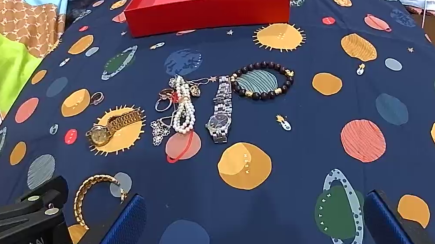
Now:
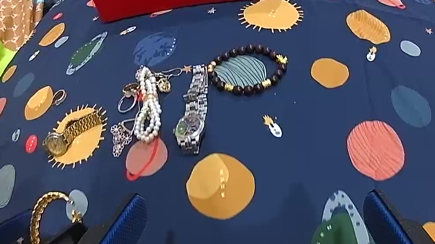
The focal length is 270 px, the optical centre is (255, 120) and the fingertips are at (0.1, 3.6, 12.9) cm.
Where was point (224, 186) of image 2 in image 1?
[248, 165]
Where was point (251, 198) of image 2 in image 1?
[268, 174]
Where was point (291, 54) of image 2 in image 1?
[297, 69]
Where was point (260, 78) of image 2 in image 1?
[273, 87]
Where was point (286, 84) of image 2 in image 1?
[293, 92]
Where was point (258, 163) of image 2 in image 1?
[274, 149]
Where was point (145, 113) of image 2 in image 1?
[181, 111]
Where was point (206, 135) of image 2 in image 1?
[232, 128]
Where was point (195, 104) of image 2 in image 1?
[222, 106]
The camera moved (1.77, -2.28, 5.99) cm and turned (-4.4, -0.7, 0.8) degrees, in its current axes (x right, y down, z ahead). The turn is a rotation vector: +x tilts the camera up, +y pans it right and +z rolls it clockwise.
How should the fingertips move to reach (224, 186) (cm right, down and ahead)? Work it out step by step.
Same point in image 1: (248, 165)
Lens distortion: small
Corrected for the turn = (248, 165) rotated by (4.4, 0.7, -0.8) degrees = (252, 144)
Shift in y = 144 - 186 = -42 px
Pixels from centre = 144 - 120 = 24 px
Depth = (focal length × move down - pixels from centre × move ahead) / shift = (270 × (-2.28) - 24 × 5.99) / (-42) = (-615.6 - 143.76) / (-42) = -759.36 / (-42) = 18.1 cm
Right of the camera = (x - centre x) × depth / focal length = (224 - 255) × 18.1 / 270 = -2.1 cm
Down from the camera = (y - centre y) × depth / focal length = (186 - 120) × 18.1 / 270 = 4.4 cm
From the fingertips = (right, down, depth) - fingertips = (-2.1, 4.4, 18.1) - (0.1, 3.6, 12.9) = (-2.2, 0.8, 5.2) cm
Between the fingers? no
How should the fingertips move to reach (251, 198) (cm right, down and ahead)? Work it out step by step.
Same point in image 1: (268, 174)
Lens distortion: small
Corrected for the turn = (268, 174) rotated by (4.4, 0.7, -0.8) degrees = (272, 153)
Shift in y = 153 - 198 = -45 px
Pixels from centre = 153 - 120 = 33 px
Depth = (focal length × move down - pixels from centre × move ahead) / shift = (270 × (-2.28) - 33 × 5.99) / (-45) = (-615.6 - 197.67) / (-45) = -813.27 / (-45) = 18.1 cm
Right of the camera = (x - centre x) × depth / focal length = (251 - 255) × 18.1 / 270 = -0.3 cm
Down from the camera = (y - centre y) × depth / focal length = (198 - 120) × 18.1 / 270 = 5.2 cm
From the fingertips = (right, down, depth) - fingertips = (-0.3, 5.2, 18.1) - (0.1, 3.6, 12.9) = (-0.4, 1.6, 5.2) cm
Between the fingers? no
